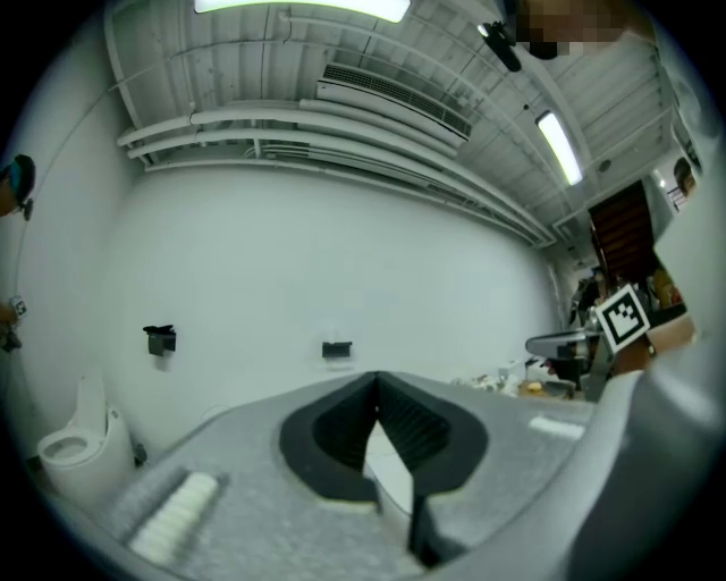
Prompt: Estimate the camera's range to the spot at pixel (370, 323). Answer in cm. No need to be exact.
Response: About 128 cm from the camera.

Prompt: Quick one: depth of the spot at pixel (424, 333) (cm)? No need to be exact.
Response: Looks like 142 cm.

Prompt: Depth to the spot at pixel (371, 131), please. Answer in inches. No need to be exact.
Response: Somewhere near 43 in.

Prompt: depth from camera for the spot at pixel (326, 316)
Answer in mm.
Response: About 1185 mm from the camera.

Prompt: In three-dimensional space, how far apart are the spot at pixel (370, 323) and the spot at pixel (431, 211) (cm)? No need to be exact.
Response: roughly 151 cm

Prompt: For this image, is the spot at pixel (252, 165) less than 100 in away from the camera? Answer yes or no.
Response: Yes.

